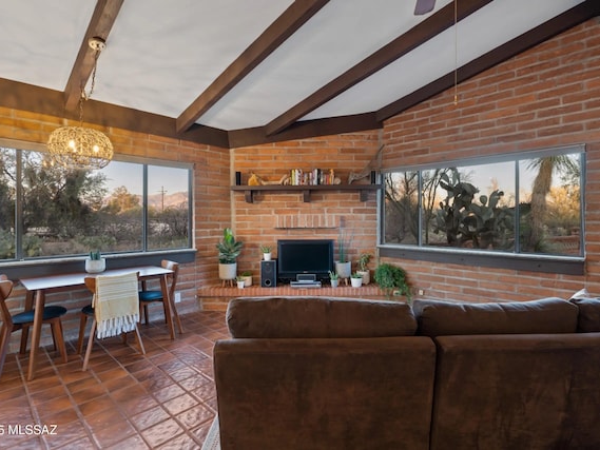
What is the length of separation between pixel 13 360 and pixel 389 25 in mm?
4435

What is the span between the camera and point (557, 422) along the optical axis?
4.55 ft

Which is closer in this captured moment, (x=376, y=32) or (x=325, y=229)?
(x=376, y=32)

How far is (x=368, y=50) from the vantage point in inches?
117

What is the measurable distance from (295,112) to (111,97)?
2064 mm

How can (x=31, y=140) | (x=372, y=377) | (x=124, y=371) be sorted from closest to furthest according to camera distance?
(x=372, y=377) < (x=124, y=371) < (x=31, y=140)

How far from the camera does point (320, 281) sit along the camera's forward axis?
14.2ft

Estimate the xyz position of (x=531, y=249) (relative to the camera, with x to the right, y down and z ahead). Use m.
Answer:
(2.49, 0.26, 3.27)

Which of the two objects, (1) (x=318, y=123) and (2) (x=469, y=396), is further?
(1) (x=318, y=123)

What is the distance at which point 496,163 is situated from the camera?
3.48m

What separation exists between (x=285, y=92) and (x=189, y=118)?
1213 millimetres

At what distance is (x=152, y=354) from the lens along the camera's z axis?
2.90 metres

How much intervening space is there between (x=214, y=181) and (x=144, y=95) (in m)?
1.41

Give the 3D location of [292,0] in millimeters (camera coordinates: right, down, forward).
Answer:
(-53, -1648, 2260)

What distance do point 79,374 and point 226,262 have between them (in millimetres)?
2040

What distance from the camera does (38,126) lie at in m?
3.08

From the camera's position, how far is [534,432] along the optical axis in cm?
139

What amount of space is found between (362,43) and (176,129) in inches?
99.0

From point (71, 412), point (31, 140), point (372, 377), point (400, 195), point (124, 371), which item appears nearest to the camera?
point (372, 377)

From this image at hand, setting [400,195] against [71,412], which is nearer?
[71,412]

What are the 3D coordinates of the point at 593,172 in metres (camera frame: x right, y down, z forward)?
(2.74, -0.49, 2.84)

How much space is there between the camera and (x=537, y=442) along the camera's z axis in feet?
4.59

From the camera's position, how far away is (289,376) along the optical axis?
53.2 inches
